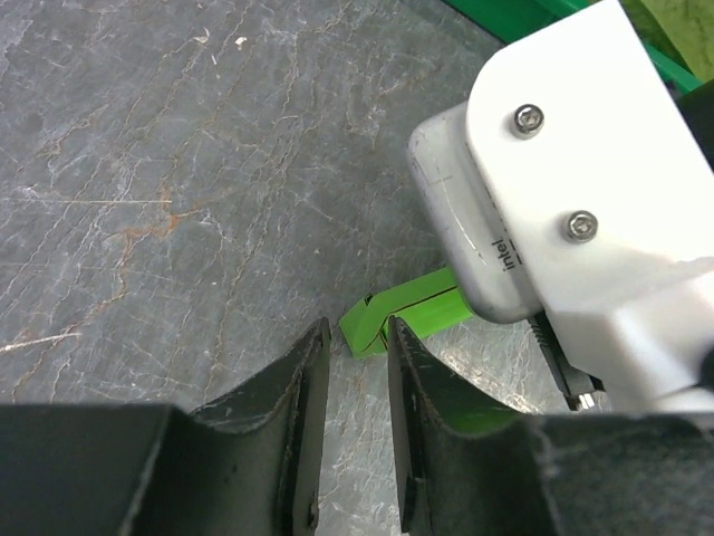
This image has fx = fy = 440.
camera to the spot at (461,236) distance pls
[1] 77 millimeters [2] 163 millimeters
[1]

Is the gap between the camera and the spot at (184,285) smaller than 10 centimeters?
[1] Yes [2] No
[2]

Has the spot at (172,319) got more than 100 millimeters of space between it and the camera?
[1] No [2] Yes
[2]

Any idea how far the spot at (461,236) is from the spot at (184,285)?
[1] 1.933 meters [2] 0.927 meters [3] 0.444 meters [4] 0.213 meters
[4]

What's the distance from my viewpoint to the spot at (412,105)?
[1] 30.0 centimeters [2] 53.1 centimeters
[1]

